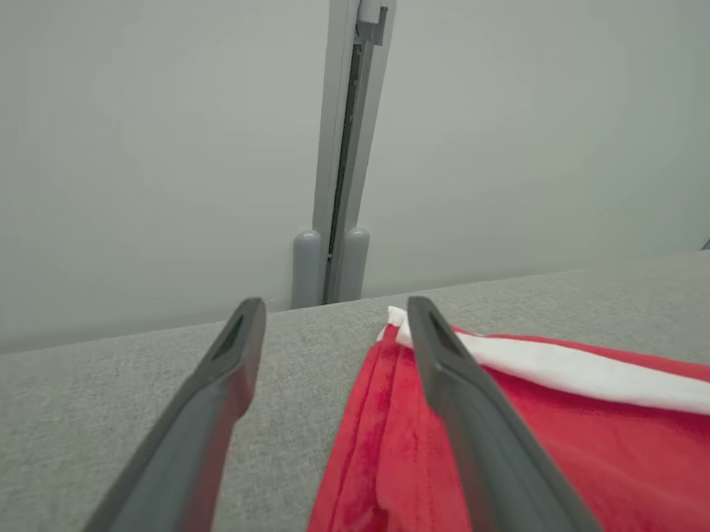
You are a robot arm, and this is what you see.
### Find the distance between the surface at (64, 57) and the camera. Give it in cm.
31.4 centimetres

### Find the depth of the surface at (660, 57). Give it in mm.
557 millimetres

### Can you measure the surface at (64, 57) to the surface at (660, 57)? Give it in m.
0.781 metres

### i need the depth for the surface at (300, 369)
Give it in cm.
18.2 centimetres

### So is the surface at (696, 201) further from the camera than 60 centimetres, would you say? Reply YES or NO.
YES

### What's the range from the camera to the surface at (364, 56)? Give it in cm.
41.6 centimetres

